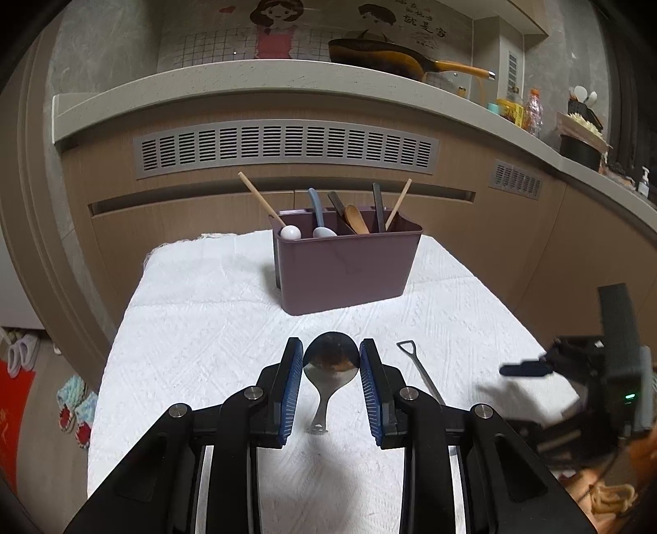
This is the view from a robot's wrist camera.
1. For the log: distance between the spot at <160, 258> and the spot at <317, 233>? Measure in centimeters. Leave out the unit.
31.4
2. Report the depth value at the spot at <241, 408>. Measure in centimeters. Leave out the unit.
7.1
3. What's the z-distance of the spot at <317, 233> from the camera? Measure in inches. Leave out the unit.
10.7
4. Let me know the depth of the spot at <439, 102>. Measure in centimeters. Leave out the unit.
36.5
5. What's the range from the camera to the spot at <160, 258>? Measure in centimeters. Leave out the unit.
38.3
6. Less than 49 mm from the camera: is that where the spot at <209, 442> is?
No
